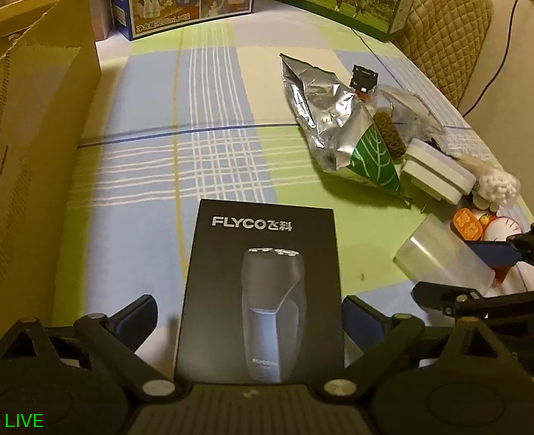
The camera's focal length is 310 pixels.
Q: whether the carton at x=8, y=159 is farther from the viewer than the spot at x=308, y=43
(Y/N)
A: N
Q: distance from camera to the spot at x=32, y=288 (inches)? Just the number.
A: 5.5
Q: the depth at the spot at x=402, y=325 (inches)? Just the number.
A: 3.4
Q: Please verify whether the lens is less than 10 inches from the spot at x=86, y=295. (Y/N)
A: Y
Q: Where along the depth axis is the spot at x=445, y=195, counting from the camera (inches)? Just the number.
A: 8.4
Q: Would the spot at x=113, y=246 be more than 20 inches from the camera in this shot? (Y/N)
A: N
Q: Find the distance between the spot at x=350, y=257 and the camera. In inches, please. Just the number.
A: 8.4
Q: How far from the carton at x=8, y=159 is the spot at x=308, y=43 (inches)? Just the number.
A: 16.2
